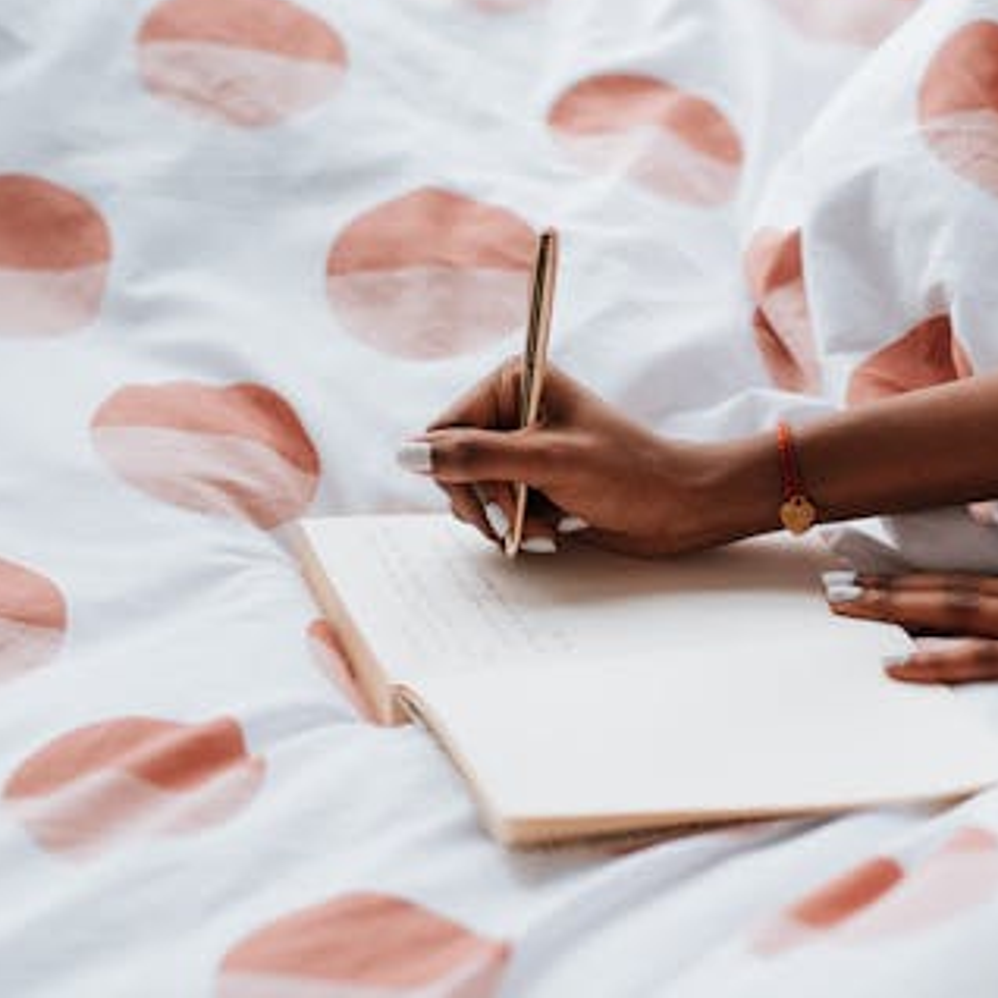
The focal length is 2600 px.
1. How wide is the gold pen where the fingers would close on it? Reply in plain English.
1.0 cm or so.
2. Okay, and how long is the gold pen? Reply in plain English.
It comes to about 13.4 cm.
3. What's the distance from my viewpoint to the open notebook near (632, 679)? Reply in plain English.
I'd say 100.9 cm.
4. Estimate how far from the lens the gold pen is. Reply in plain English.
Somewhere near 107.7 cm.
